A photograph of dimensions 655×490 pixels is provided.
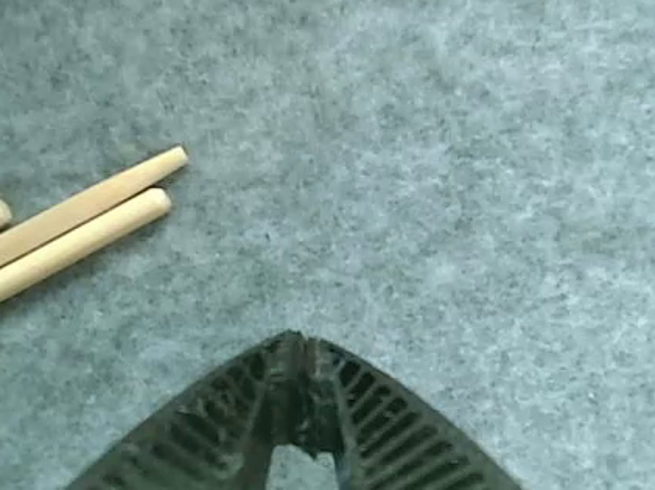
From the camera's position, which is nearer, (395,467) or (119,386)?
(395,467)

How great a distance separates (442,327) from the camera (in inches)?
5.46

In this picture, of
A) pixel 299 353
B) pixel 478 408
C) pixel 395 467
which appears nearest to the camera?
pixel 395 467

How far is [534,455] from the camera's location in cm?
13.5

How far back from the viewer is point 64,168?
0.146 meters

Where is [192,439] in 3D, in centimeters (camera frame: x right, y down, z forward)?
(-1.7, 2.5, 9.2)

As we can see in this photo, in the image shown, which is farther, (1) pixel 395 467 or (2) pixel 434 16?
(2) pixel 434 16

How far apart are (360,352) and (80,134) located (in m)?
0.073

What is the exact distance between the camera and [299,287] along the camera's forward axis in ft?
0.462

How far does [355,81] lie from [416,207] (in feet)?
0.097

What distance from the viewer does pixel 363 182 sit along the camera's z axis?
14.3cm

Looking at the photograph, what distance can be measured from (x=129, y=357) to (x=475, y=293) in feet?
0.227

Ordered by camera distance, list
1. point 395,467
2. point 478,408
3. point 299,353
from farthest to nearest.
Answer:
point 478,408 > point 299,353 > point 395,467

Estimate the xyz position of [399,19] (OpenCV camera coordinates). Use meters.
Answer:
(0.015, -0.048, 0.147)

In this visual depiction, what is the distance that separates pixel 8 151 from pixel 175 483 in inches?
3.61

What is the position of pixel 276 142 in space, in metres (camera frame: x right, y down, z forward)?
(-0.011, -0.021, 0.144)

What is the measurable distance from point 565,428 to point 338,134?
0.240 ft

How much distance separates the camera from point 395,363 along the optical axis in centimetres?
13.8

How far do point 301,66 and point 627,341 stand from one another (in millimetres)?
86

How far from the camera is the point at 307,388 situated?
10.8cm

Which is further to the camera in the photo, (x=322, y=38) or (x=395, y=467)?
(x=322, y=38)

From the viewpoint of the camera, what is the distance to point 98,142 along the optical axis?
146 mm

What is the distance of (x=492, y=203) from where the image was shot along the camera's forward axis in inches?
5.56
